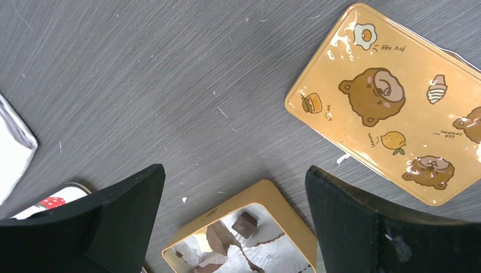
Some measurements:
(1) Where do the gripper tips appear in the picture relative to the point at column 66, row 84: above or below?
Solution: below
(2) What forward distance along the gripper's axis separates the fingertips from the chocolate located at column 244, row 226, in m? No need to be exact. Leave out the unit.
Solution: 0.04
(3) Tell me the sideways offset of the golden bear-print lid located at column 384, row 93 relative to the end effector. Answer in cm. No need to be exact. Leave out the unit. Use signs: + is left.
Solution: -14
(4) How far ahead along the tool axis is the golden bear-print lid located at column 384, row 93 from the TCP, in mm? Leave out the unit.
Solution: 95
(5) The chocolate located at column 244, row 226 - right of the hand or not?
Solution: yes
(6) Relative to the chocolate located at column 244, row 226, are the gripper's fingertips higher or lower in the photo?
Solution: higher
